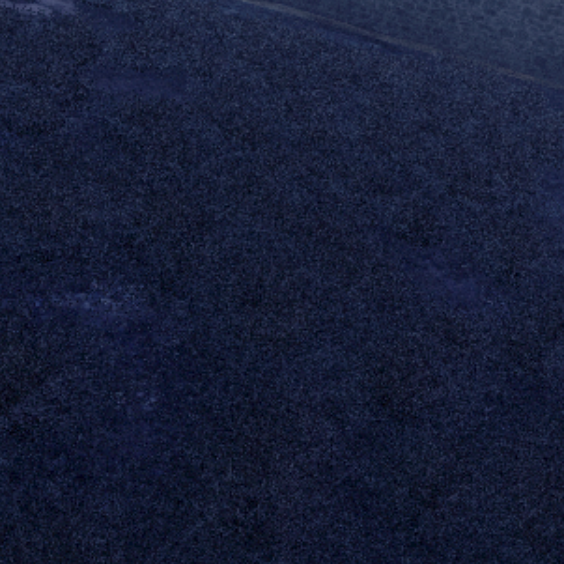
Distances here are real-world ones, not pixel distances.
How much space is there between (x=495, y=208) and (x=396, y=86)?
481cm

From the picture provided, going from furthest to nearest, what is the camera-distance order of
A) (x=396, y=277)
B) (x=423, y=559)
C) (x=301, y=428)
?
(x=396, y=277), (x=301, y=428), (x=423, y=559)

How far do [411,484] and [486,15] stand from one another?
14536 millimetres

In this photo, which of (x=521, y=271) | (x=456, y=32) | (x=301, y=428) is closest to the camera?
(x=301, y=428)

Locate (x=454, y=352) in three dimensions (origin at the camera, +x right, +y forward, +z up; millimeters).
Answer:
(1256, 4218, -492)

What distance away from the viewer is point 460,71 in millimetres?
11950

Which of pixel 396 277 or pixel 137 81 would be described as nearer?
pixel 396 277

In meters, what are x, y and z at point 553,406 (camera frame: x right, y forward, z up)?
(1.84, 3.90, -0.83)

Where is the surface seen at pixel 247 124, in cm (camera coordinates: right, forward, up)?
(-34, 636, 170)

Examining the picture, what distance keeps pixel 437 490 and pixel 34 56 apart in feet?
19.6

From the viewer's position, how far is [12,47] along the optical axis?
733cm

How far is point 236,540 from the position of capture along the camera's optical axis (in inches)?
112

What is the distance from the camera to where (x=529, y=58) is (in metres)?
14.9

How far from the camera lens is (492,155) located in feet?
25.9

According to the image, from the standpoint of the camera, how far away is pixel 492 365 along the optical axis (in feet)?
13.8

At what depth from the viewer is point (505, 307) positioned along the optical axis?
5381mm

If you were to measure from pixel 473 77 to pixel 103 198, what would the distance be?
9.02 meters

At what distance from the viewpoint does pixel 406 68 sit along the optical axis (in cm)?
1103

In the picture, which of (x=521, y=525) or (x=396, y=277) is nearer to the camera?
(x=521, y=525)

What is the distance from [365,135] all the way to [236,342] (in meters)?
4.11

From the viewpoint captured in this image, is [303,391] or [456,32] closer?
[303,391]

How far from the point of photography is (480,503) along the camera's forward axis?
10.7ft

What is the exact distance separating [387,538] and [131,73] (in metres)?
7.10
